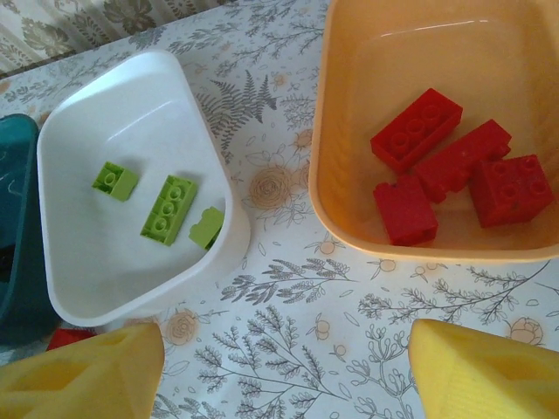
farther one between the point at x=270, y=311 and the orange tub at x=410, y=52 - The orange tub at x=410, y=52.
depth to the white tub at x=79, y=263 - 0.29 m.
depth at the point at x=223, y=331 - 0.27 m.
